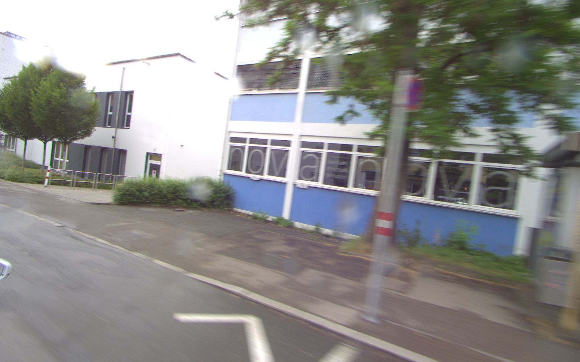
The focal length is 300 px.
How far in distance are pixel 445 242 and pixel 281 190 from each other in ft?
22.3

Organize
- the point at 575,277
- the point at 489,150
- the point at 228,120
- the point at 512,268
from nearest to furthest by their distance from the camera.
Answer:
the point at 575,277 < the point at 512,268 < the point at 489,150 < the point at 228,120

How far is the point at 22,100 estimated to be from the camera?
17.5m

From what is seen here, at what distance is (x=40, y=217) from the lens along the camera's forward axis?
294 inches

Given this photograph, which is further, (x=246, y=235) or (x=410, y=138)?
(x=246, y=235)

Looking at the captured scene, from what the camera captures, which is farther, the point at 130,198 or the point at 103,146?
the point at 103,146

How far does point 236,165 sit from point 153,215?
6.49m

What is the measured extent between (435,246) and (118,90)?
77.4 feet

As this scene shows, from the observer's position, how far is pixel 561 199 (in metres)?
4.52

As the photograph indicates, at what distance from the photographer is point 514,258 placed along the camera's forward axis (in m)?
7.87

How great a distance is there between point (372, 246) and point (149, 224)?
561 centimetres

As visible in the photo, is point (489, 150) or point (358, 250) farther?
point (489, 150)

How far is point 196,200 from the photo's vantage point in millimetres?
13058

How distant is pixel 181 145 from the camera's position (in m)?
20.0

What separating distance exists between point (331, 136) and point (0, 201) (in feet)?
36.6

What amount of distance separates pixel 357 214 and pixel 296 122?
4644 millimetres

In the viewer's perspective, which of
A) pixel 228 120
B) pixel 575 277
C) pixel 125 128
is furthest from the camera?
pixel 125 128

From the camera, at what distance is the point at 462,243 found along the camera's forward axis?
8.57 metres

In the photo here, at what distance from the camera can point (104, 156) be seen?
23.4 meters

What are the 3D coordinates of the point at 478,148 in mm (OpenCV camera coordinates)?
(5970, -1241, 9480)

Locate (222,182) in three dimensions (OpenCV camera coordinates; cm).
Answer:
(-340, -34, 1481)

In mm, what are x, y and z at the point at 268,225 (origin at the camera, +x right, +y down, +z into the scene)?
(-838, 1279, 10800)

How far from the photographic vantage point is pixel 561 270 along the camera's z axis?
3759 mm
